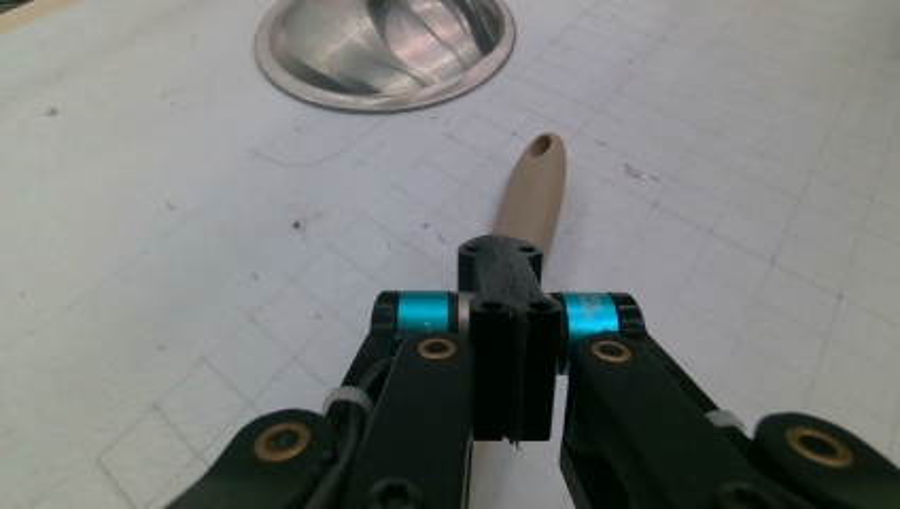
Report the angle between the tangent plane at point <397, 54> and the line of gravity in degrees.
84
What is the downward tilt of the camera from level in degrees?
56
